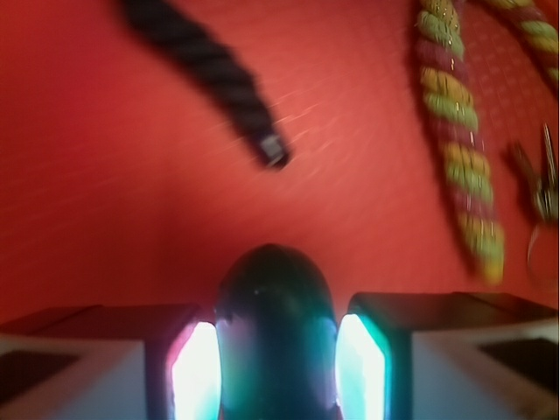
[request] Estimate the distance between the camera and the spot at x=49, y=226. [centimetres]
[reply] Approx. 10.3 cm.
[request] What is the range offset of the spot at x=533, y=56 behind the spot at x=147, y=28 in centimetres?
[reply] Approx. 2.8 cm.
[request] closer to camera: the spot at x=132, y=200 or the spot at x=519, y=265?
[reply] The spot at x=132, y=200.
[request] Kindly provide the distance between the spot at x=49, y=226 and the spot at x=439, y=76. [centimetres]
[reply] Approx. 16.2 cm.
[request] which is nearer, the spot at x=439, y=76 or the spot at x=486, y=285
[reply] The spot at x=439, y=76.
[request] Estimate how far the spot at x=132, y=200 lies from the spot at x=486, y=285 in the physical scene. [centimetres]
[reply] Approx. 16.7 cm.
